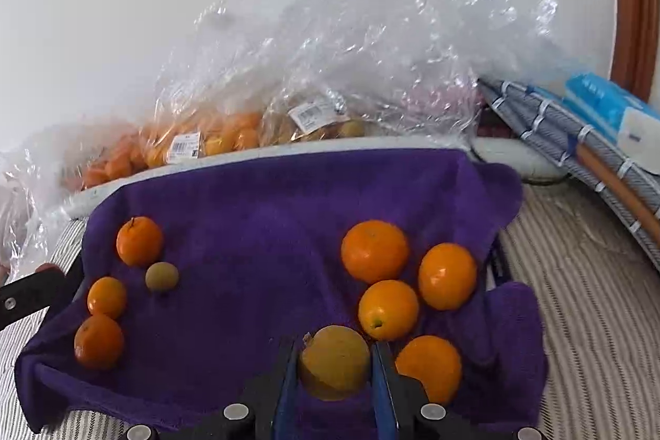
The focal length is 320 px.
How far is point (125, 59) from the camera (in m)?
0.307
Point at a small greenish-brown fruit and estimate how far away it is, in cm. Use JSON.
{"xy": [334, 357], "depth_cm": 10.6}
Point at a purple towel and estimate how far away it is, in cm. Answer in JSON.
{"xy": [253, 232], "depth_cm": 23.8}
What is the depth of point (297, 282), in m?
0.202
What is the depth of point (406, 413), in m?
0.076
